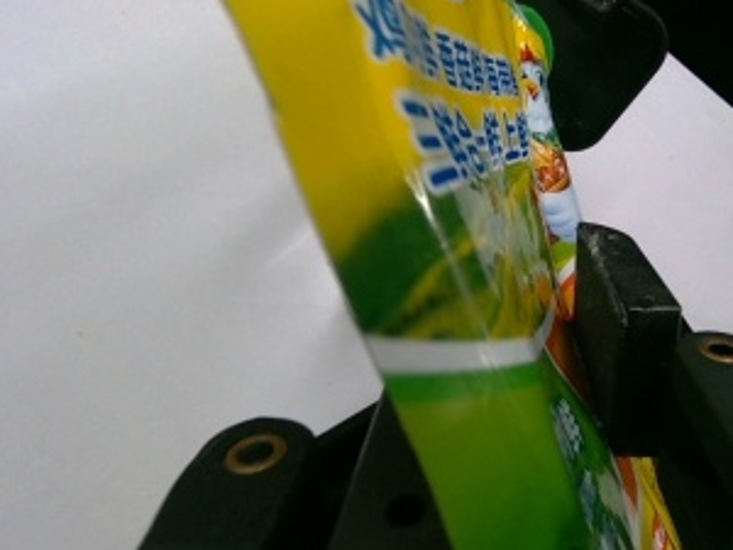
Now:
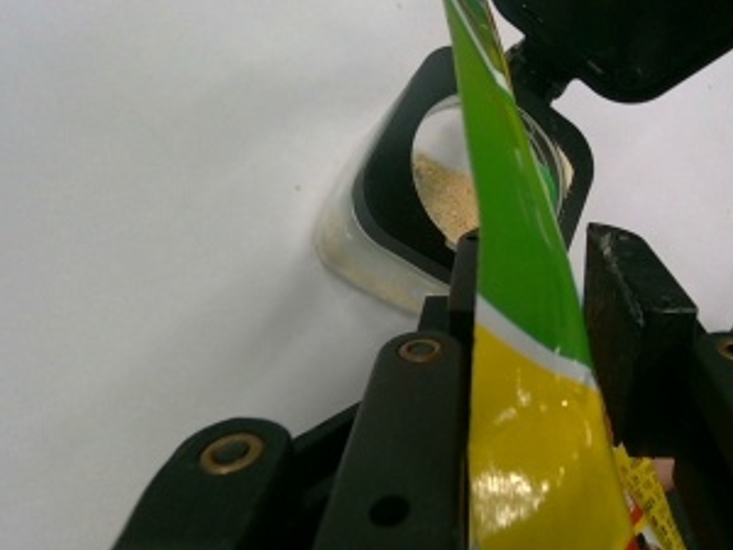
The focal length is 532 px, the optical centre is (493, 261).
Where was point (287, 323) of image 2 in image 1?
[325, 371]
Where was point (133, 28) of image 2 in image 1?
[200, 156]
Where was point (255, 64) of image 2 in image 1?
[290, 173]
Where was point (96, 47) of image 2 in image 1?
[173, 171]
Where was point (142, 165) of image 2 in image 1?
[206, 252]
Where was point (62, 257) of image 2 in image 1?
[145, 325]
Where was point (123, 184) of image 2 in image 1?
[192, 267]
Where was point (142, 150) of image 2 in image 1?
[206, 241]
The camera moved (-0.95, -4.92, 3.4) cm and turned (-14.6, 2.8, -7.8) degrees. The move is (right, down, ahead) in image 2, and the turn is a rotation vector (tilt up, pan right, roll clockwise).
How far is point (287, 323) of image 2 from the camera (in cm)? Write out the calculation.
In image 1: (325, 371)
Lens distortion: small
Corrected for the turn = (325, 371) rotated by (14.6, -2.8, 7.8) degrees = (294, 209)
Shift in y = 209 − 323 = -114 px
Pixels from centre = 209 − 261 = -52 px
Depth = (focal length × move down − pixels from centre × move ahead) ÷ shift = (532 × (-4.92) − (-52) × 3.4) ÷ (-114) = (-2617.44 − (-176.8)) ÷ (-114) = -2440.64 ÷ (-114) = 21.4 cm
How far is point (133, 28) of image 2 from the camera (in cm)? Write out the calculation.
In image 1: (200, 156)
Lens distortion: small
Corrected for the turn = (200, 156) rotated by (14.6, -2.8, 7.8) degrees = (162, -49)
Shift in y = -49 − 28 = -77 px
Pixels from centre = -49 − 261 = -310 px
Depth = (focal length × move down − pixels from centre × move ahead) ÷ shift = (532 × (-4.92) − (-310) × 3.4) ÷ (-77) = (-2617.44 − (-1054)) ÷ (-77) = -1563.44 ÷ (-77) = 20.3 cm
